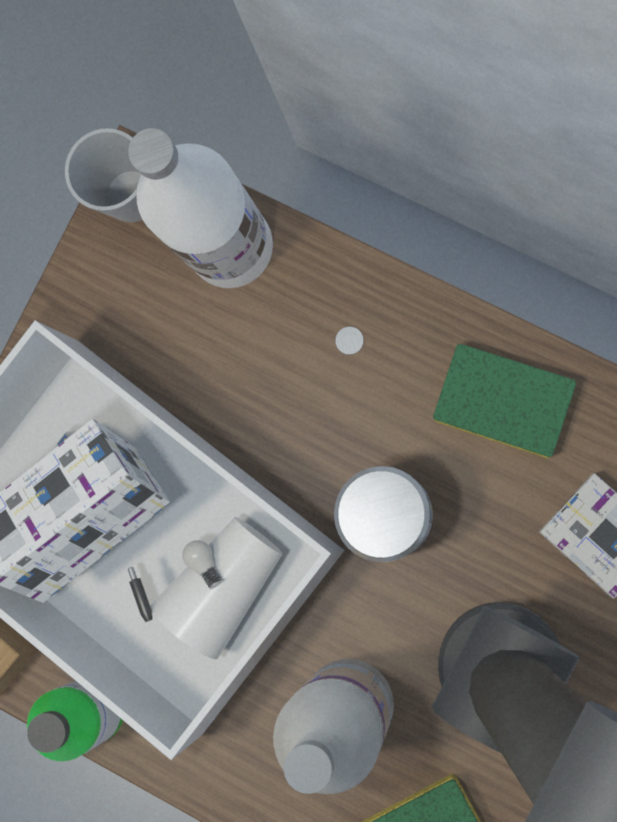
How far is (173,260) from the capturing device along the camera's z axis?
1.18 metres

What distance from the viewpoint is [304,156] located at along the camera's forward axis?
186.7cm

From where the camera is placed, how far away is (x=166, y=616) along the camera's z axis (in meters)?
1.08

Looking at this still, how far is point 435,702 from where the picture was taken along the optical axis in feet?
3.22

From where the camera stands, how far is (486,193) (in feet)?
5.25

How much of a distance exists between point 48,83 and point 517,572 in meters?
1.15

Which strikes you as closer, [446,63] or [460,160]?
[446,63]

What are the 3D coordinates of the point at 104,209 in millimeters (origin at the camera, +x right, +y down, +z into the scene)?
(-167, -166, 1095)

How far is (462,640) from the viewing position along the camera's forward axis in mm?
1086

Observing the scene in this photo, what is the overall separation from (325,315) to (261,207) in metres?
0.11

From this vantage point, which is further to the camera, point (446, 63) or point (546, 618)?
point (446, 63)

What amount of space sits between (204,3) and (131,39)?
0.383ft

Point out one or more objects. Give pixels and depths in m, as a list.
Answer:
- bottle (333, 727): 0.897 m
- sponge (504, 400): 1.106 m

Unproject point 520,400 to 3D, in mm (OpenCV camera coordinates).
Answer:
(176, -8, 1105)

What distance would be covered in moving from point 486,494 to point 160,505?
0.28m

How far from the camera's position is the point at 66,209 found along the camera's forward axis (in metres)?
1.90

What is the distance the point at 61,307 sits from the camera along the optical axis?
118.5cm

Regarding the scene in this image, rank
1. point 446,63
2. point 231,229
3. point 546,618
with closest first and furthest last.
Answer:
point 231,229 → point 546,618 → point 446,63
